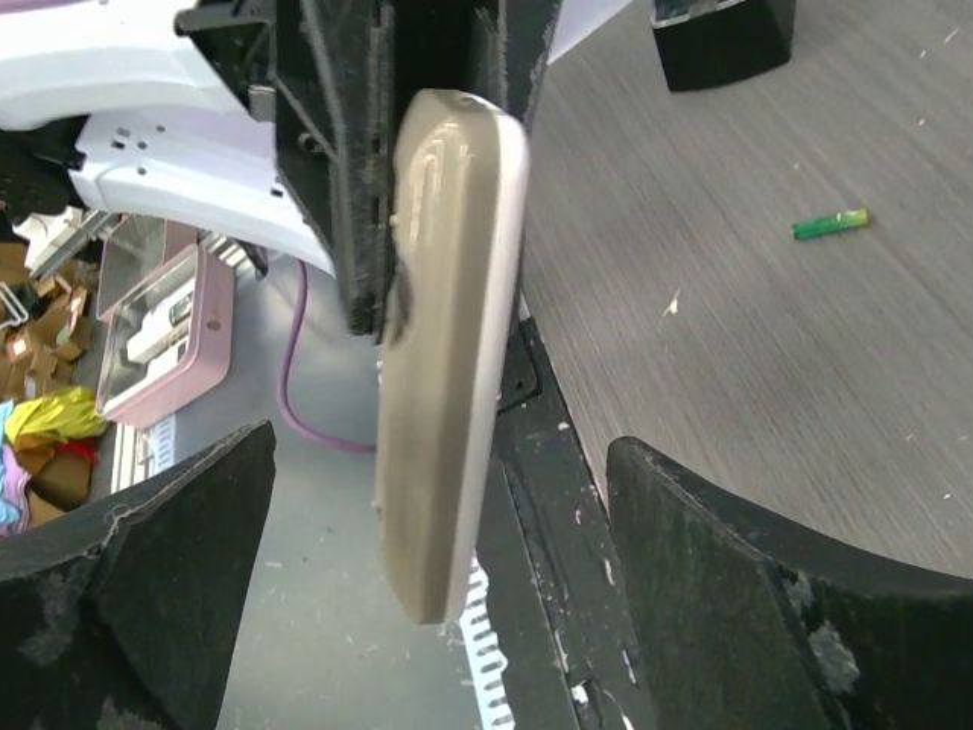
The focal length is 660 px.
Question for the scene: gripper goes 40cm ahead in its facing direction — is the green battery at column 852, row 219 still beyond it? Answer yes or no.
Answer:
no
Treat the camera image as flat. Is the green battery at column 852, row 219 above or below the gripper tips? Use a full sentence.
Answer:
The green battery at column 852, row 219 appears above the gripper tips in the camera image.
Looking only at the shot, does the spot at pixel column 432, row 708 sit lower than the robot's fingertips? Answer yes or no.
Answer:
Yes.
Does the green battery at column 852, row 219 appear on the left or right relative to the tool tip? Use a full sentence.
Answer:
Compared with the jaws, the green battery at column 852, row 219 is off to the right.
